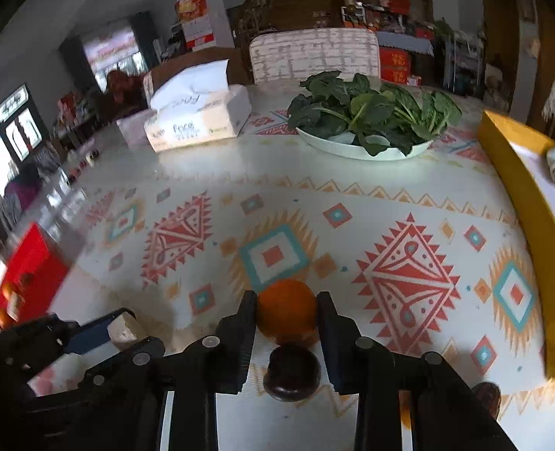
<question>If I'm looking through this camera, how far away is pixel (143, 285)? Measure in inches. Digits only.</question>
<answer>6.3</answer>
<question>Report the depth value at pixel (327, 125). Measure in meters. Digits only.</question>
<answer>0.213</answer>
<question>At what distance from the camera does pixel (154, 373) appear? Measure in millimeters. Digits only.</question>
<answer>61</answer>
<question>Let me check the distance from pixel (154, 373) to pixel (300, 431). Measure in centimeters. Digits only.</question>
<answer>7.6</answer>
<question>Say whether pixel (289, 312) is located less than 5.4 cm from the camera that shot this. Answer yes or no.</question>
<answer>No</answer>
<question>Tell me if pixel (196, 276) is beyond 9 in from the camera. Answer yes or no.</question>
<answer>No</answer>
